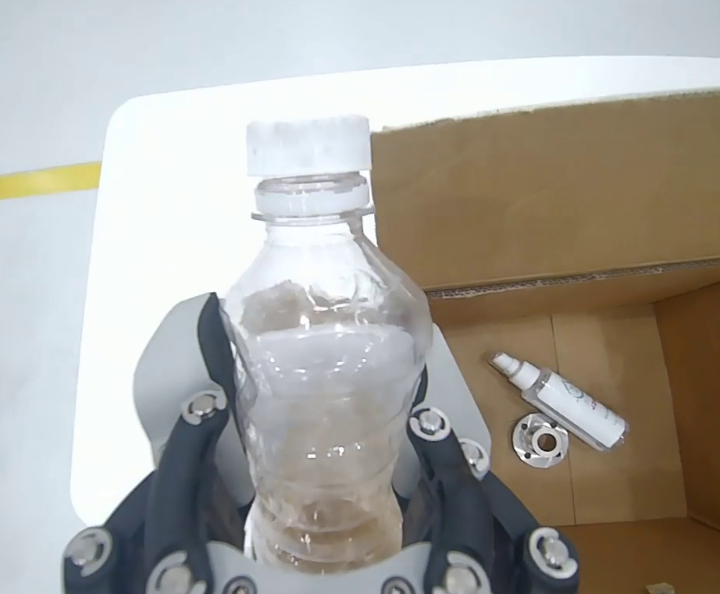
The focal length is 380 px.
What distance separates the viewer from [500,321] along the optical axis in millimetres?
423

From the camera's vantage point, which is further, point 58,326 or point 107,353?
point 58,326

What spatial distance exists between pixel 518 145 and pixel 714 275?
0.747 feet

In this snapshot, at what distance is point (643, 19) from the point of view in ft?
4.081

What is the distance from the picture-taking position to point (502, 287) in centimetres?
27.8

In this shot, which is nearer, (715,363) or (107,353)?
(715,363)

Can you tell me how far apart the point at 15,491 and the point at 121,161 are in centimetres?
120.3

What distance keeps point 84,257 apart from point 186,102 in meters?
0.940

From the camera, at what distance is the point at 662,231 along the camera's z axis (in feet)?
0.793

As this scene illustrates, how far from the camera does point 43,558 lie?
92.7 cm

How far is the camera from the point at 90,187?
1213 mm

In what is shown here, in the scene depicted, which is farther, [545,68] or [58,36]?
[58,36]

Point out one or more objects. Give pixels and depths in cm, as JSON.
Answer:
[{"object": "round metal flange", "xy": [539, 443], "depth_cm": 38.6}, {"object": "small white spray bottle", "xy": [564, 399], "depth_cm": 37.0}, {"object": "box floor", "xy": [618, 524], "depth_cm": 36.8}]

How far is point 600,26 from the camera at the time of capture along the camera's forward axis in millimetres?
1243

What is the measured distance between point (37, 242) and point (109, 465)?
1180mm

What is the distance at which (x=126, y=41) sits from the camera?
1.336m

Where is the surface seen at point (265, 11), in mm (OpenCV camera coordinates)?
(-329, -995, 1324)

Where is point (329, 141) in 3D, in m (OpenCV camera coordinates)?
(-0.008, -0.039, 0.097)
